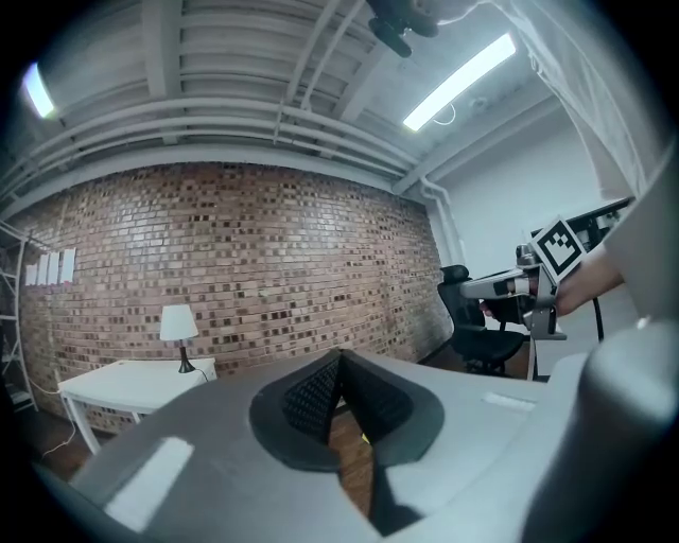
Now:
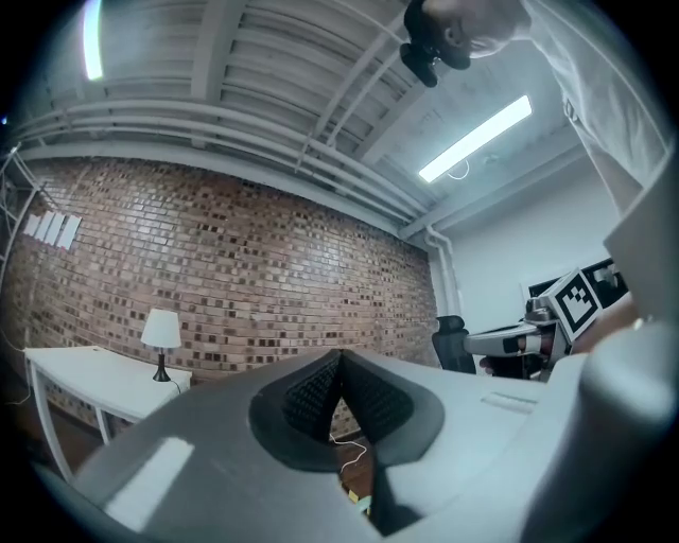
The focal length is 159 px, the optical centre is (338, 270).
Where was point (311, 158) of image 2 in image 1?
[288, 126]
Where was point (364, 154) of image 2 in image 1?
[343, 111]
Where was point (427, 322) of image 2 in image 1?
[432, 276]
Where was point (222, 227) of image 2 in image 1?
[213, 214]
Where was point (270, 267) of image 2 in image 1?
[267, 243]
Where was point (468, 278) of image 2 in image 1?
[469, 227]
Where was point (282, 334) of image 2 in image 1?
[292, 304]
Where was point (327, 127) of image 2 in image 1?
[298, 91]
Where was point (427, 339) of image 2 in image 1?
[433, 292]
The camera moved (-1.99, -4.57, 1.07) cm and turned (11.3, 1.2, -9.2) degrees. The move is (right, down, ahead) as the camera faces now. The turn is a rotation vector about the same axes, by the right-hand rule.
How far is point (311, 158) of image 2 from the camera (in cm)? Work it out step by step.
In image 1: (288, 126)
Lens distortion: too large to triangulate
Depth ≈ 128.3 cm
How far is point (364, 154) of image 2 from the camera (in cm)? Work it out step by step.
In image 1: (343, 111)
Lens distortion: too large to triangulate
Depth ≈ 140.3 cm
